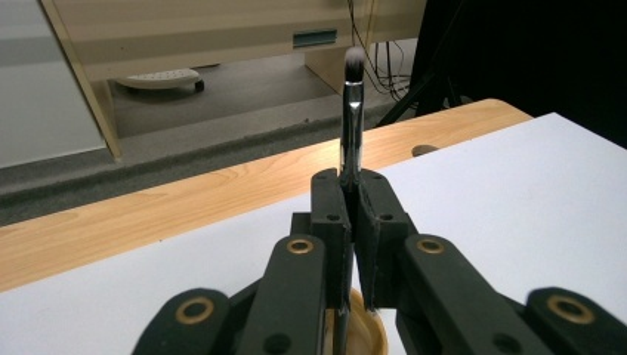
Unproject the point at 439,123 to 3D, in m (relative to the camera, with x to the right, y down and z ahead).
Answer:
(0.199, -0.086, 0.507)

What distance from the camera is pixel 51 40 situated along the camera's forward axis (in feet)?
3.117

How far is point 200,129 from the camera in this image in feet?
4.809

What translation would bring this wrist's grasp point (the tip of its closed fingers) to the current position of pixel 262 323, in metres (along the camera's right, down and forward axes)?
(-0.018, 0.016, -0.063)

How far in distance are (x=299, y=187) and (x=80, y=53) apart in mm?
1071

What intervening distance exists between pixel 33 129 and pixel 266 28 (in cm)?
88.9

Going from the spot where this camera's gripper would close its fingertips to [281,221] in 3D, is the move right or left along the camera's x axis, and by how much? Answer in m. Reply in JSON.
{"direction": "left", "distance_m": 0.041}

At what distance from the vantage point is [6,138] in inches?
41.02

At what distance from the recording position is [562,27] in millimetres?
1003

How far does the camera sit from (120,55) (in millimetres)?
1089

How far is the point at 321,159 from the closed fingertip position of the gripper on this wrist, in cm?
30.6

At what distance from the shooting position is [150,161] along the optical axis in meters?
1.285

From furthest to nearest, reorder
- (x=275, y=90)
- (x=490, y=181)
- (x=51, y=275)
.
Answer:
(x=275, y=90)
(x=490, y=181)
(x=51, y=275)

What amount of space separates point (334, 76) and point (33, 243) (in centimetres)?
167.2

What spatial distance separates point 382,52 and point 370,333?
1857mm

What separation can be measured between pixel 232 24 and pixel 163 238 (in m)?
1.103

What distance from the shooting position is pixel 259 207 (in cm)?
34.9

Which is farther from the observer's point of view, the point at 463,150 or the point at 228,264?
the point at 463,150

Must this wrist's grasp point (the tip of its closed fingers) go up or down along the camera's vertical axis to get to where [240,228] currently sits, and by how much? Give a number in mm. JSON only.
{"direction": "down", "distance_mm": 40}

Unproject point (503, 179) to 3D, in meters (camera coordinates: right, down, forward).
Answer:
(0.227, 0.002, 0.382)

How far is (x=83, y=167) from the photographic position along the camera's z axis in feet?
4.038

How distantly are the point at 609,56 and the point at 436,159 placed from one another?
922 mm

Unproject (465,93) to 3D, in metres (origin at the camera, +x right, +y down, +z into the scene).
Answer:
(0.675, -0.374, 1.428)

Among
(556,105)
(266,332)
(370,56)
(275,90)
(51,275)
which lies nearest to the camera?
(266,332)

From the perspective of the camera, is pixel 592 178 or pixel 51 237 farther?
pixel 592 178

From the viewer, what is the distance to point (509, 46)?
117.2cm

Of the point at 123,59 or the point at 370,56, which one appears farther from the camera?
the point at 370,56
